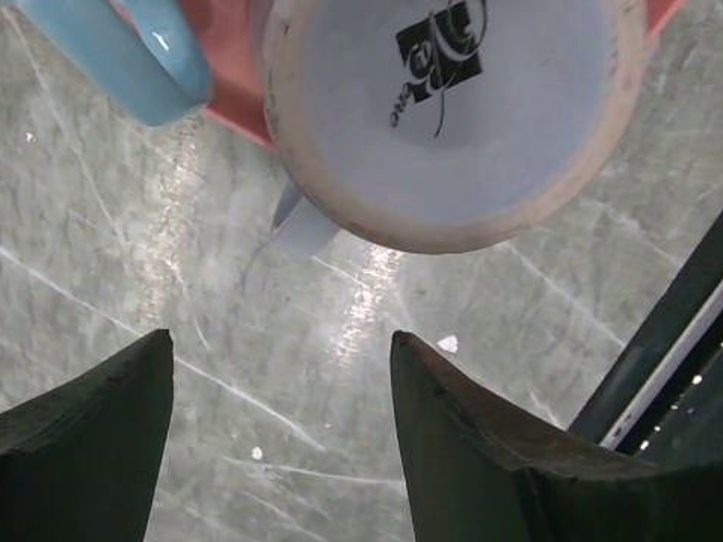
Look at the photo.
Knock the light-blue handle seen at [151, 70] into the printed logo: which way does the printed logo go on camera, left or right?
right
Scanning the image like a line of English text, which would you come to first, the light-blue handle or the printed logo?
the light-blue handle
